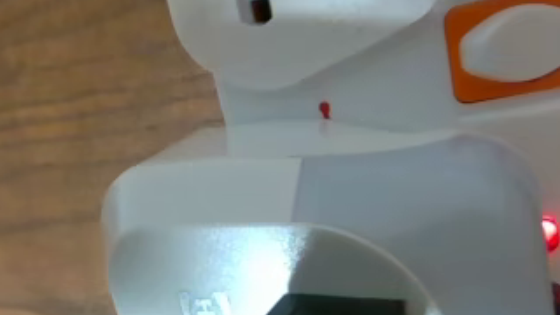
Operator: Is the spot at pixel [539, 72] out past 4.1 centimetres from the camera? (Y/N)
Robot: Y
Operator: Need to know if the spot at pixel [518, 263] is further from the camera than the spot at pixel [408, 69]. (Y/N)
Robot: N
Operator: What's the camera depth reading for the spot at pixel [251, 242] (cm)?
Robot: About 7.6 centimetres from the camera.
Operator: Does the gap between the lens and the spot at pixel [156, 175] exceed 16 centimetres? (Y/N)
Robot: N
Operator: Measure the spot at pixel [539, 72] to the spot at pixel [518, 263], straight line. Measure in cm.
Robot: 3.4 centimetres or so.
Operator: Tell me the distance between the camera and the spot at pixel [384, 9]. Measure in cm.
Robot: I'd say 8.9 centimetres.
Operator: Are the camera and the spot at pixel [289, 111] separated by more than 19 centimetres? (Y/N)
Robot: N
